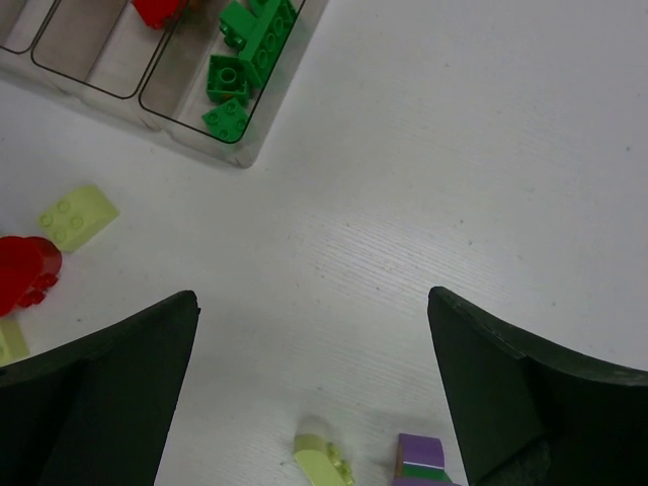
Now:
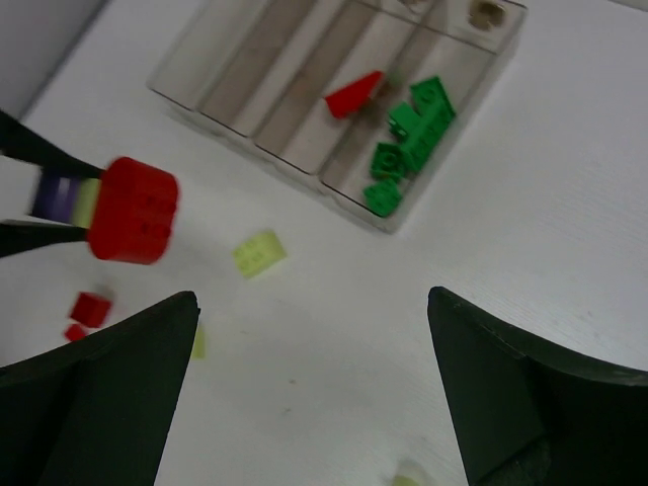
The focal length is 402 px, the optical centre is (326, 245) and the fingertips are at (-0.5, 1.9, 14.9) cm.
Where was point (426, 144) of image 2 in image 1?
[269, 51]
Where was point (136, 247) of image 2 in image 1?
out of view
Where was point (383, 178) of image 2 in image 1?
[224, 100]
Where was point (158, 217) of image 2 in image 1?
out of view
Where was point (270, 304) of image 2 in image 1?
[109, 278]
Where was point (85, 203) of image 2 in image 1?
out of view
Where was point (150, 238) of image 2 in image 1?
out of view
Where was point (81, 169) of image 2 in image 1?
out of view
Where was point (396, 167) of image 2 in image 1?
[238, 84]
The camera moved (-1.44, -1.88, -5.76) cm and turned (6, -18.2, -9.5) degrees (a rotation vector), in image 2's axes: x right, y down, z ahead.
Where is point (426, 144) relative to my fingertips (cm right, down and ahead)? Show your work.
In image 1: (269, 51)
Lens distortion: small
With the camera's turn undone = (269, 51) rotated by (-6, 18.2, 9.5) degrees = (426, 102)
Parallax in y = 102 − 144 = -42 px
Pixels from centre = 102 − 245 = -143 px
Depth = (focal length × move down − pixels from centre × move ahead) / parallax = (402 × (-1.88) − (-143) × (-5.76)) / (-42) = (-755.76 − 823.68) / (-42) = -1579.44 / (-42) = 37.6 cm
Right of the camera ≈ 9.5 cm
Down from the camera ≈ -9.6 cm
Offset = (right, down, depth) − fingertips = (9.5, -9.6, 37.6) − (-0.5, 1.9, 14.9) = (10.0, -11.5, 22.7) cm
Between the fingers? no
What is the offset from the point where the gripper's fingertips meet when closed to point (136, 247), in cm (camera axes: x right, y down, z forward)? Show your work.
In image 1: out of view, so can't triangulate
Depth ≈ 23.5 cm
Right of the camera = (x − centre x) × depth / focal length = (136 − 326) × 23.5 / 402 = -11.1 cm
Down from the camera = (y − centre y) × depth / focal length = (247 − 245) × 23.5 / 402 = 0.1 cm
Offset = (right, down, depth) − fingertips = (-11.1, 0.1, 23.5) − (-0.5, 1.9, 14.9) = (-10.6, -1.8, 8.6) cm
Between the fingers? no
